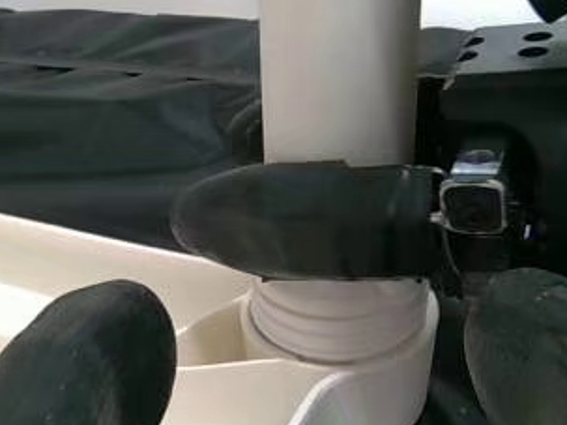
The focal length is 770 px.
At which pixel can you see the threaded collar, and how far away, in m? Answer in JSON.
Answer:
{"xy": [337, 324], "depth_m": 0.185}

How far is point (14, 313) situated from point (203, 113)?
0.572ft

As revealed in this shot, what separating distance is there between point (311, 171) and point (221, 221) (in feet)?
0.08

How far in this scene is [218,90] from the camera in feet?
1.36

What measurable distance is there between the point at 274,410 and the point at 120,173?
0.19m

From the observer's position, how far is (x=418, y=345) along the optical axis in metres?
0.20

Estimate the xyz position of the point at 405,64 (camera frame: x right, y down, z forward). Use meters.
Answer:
(0.026, -0.032, 0.169)

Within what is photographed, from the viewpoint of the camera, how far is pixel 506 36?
174 millimetres

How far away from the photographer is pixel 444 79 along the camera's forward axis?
0.17 m

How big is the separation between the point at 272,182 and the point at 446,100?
4.0cm

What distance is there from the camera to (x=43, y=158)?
0.36 meters

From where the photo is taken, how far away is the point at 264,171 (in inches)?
6.71

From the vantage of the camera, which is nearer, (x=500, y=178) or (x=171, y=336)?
(x=171, y=336)

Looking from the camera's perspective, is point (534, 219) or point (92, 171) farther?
point (92, 171)

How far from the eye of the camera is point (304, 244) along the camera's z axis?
16.2 cm

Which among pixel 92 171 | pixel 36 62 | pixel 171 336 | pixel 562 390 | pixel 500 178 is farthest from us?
pixel 36 62

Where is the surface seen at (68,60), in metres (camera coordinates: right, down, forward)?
(-0.141, -0.099, 0.504)

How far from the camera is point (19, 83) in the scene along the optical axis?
457 millimetres
